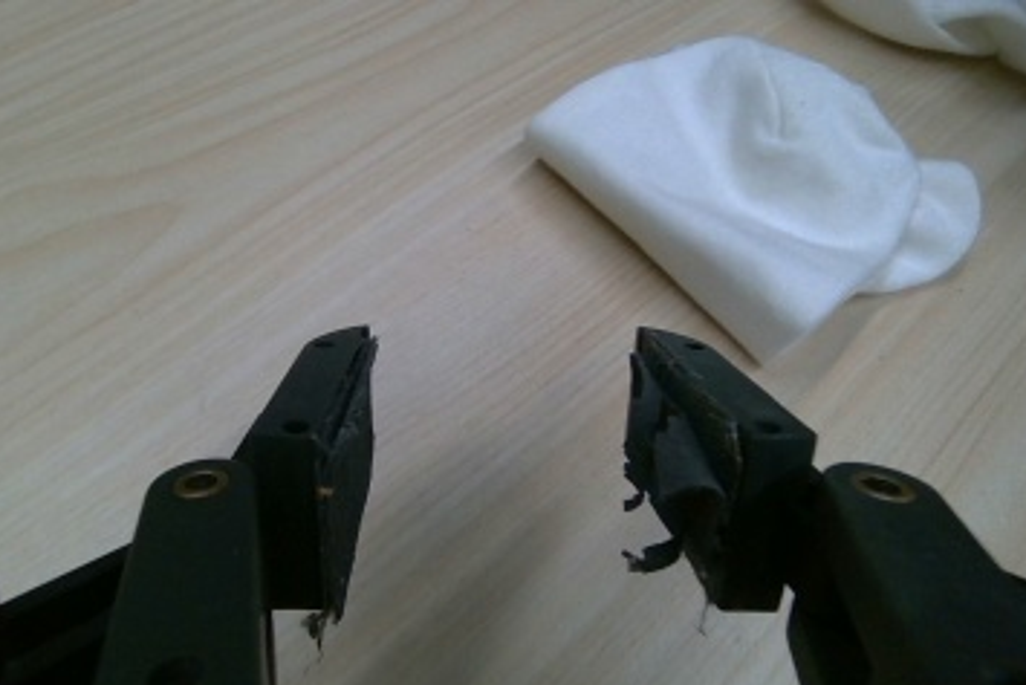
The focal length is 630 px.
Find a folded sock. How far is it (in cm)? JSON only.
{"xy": [764, 189], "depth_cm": 15.1}
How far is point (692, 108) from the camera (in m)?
0.162
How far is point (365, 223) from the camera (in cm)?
15.7
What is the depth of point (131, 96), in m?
0.173
